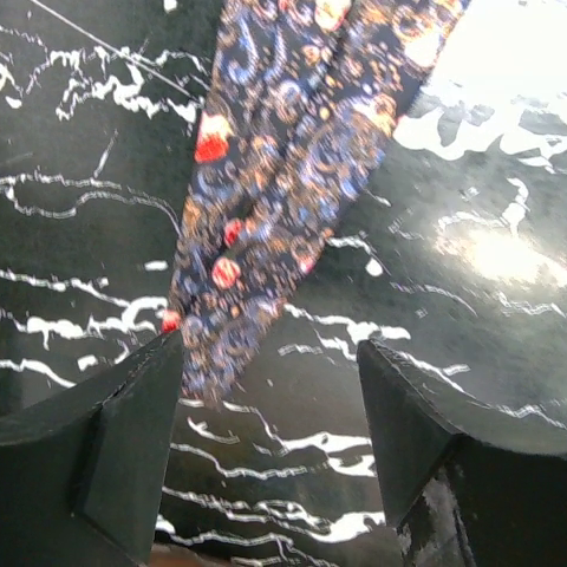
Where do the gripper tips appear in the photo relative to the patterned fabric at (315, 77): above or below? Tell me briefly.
The gripper tips appear below the patterned fabric at (315, 77) in the photo.
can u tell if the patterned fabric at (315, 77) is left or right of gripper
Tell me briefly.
Right, judging by the image.
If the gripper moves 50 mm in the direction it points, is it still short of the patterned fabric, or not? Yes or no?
yes
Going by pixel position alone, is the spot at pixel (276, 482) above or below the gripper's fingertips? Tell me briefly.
In the image, the spot at pixel (276, 482) is below the gripper's fingertips.
